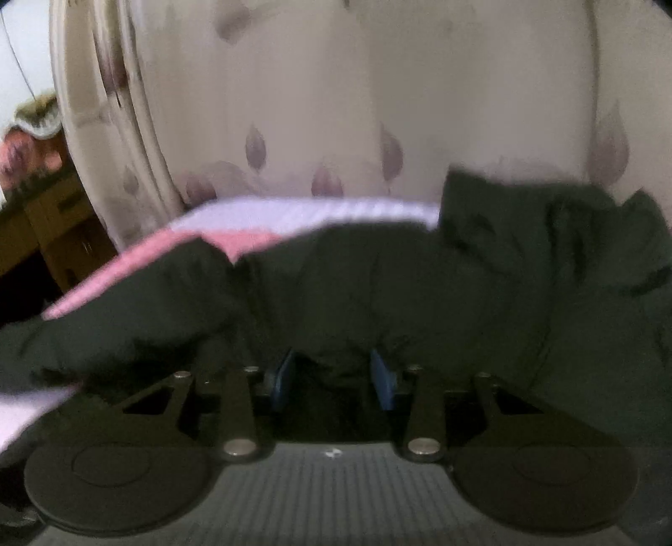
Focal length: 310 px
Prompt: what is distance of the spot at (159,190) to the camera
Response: ~22.5 in

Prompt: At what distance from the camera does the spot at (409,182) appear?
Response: ~14.4 in

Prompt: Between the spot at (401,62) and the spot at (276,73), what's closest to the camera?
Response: The spot at (401,62)

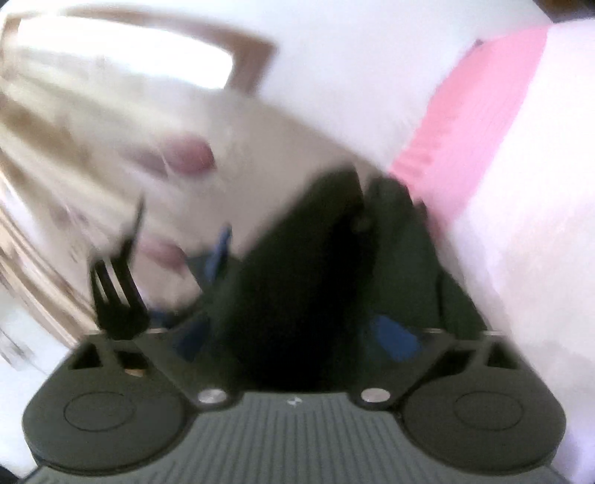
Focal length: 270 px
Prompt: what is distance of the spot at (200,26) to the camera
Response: ~18.2 in

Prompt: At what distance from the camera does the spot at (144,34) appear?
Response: ~18.8 in

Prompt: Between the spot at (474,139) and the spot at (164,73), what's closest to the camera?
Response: The spot at (474,139)

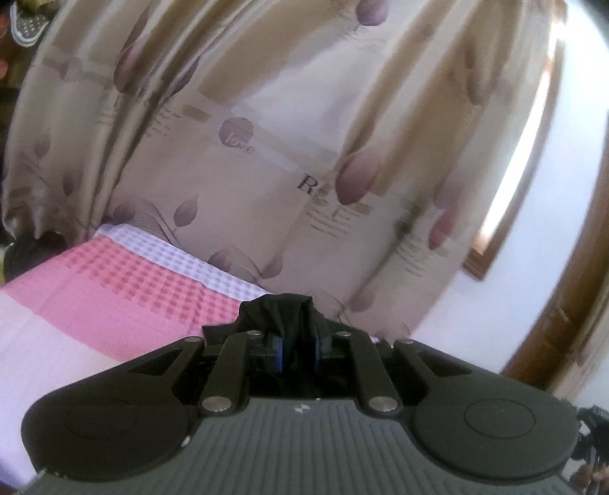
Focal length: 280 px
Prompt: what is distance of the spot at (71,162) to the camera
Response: ~20.8 in

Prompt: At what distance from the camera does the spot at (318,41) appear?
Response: ~20.6 in

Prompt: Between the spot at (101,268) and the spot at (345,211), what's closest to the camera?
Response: The spot at (101,268)

